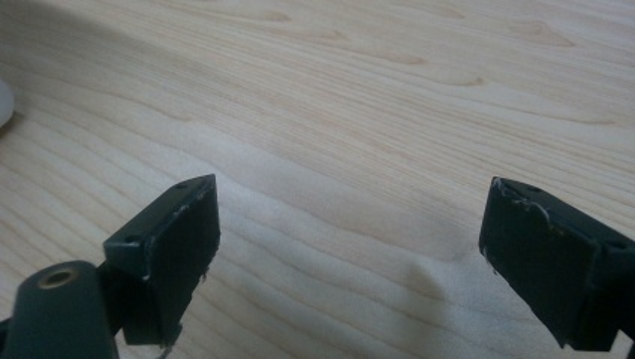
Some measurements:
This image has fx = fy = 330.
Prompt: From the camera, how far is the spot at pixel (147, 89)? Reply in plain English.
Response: As far as I can tell, the spot at pixel (147, 89) is 0.158 m from the camera.

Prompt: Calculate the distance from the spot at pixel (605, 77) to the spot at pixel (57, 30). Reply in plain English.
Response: Taking depth into account, the spot at pixel (605, 77) and the spot at pixel (57, 30) are 0.307 m apart.

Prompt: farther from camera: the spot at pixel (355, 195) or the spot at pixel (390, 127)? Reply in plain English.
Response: As for the spot at pixel (355, 195) and the spot at pixel (390, 127), the farther away is the spot at pixel (390, 127).

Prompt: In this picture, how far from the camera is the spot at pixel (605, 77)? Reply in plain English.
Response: The image puts the spot at pixel (605, 77) at a depth of 0.182 m.

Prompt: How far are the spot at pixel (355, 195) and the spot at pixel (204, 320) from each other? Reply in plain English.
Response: The actual distance between the spot at pixel (355, 195) and the spot at pixel (204, 320) is close to 0.071 m.

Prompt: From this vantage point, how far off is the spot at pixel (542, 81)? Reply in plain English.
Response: The distance between the lens and the spot at pixel (542, 81) is 0.177 m.

